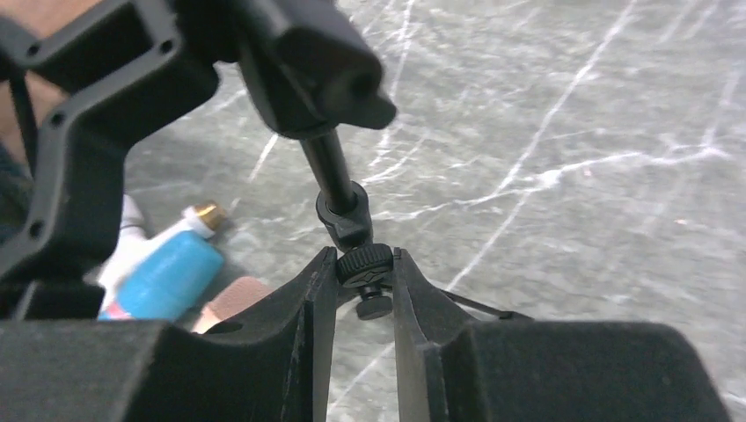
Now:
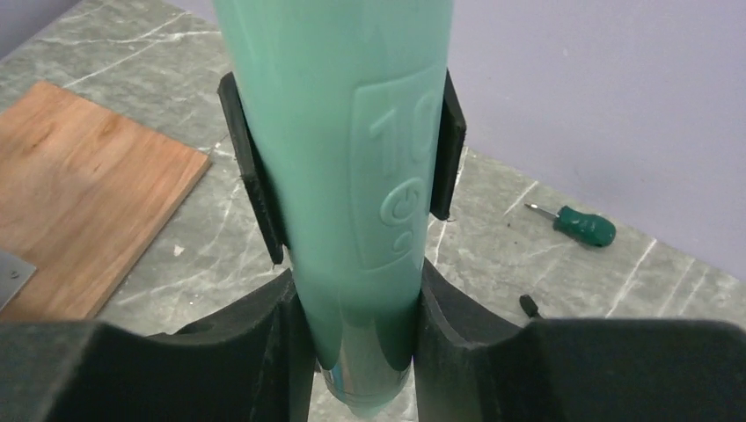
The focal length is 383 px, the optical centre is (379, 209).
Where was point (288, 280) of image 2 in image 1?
on the gripper
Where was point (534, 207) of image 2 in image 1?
out of view
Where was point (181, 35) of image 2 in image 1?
out of view
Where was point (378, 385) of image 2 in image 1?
moved
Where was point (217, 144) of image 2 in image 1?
out of view
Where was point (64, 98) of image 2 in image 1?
out of view
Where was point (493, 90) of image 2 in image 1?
out of view
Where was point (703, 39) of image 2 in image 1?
out of view
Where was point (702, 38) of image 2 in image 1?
out of view
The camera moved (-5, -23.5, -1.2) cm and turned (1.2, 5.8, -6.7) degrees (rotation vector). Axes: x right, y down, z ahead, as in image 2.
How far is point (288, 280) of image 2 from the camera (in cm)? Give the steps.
Match in image 1: it moves with the camera, so can't triangulate
Estimated depth ≈ 10.7 cm
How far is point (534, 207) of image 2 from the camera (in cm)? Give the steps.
Match in image 1: out of view, so can't triangulate
Estimated depth ≈ 43.6 cm
